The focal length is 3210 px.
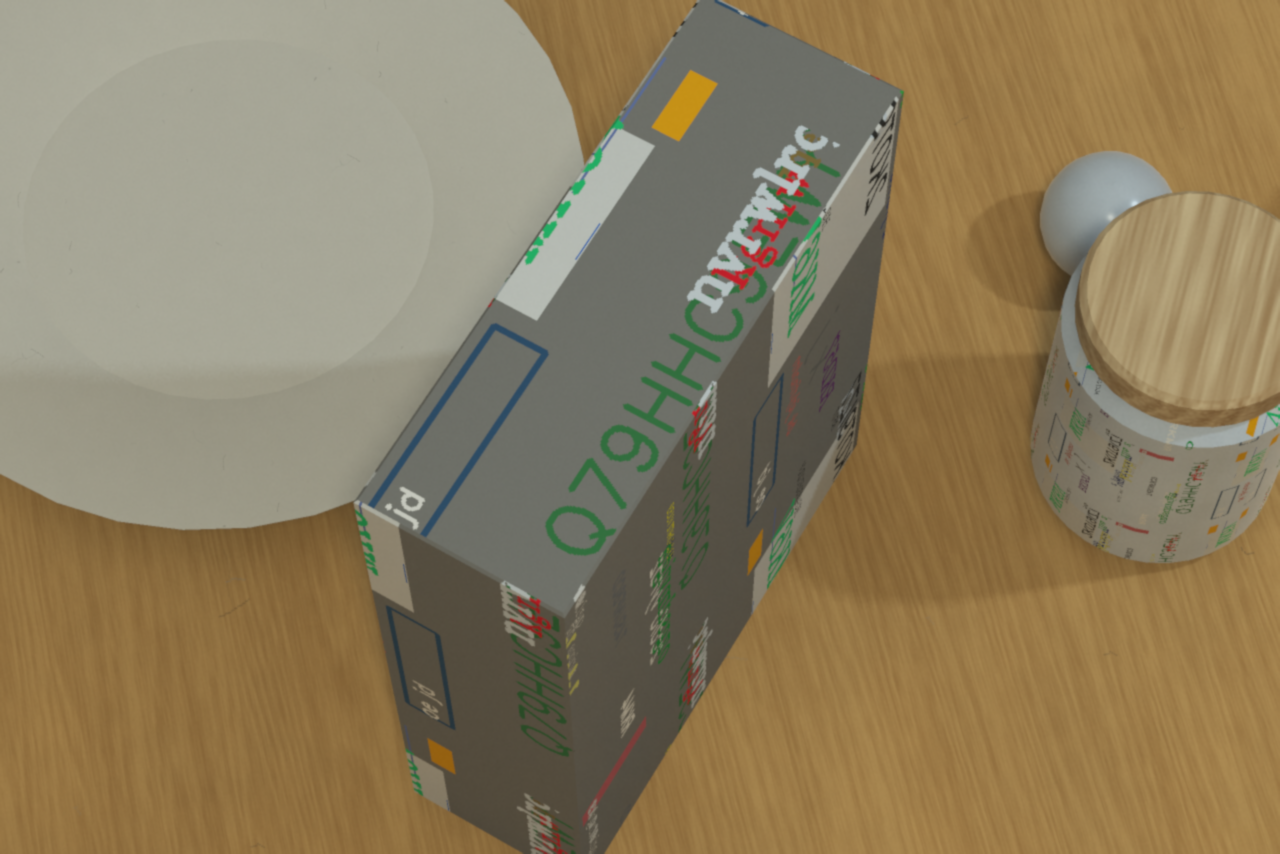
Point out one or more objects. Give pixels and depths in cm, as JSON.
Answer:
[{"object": "plate", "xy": [253, 238], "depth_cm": 103.1}]

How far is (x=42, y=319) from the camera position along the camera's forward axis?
3.339ft

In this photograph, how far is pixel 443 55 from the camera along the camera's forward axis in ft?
3.451

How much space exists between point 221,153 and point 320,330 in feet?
0.241

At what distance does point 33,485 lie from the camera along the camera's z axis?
98.3 centimetres

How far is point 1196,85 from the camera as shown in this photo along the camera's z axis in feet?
3.472

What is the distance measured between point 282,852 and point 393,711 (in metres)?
0.054

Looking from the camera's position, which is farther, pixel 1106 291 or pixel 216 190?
pixel 216 190

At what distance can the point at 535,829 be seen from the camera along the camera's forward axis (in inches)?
36.10

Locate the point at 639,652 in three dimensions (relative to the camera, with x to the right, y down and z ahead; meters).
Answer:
(0.000, 0.060, 0.849)

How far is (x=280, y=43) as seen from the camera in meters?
1.062

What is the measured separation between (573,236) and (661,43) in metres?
0.286

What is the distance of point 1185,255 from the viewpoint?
2.976 feet

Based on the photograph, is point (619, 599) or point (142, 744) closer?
point (619, 599)

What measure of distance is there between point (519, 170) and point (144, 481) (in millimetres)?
158

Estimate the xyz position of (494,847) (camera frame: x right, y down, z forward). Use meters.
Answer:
(-0.043, 0.124, 0.948)

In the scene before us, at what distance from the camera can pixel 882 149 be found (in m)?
0.821

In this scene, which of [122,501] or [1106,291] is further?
[122,501]
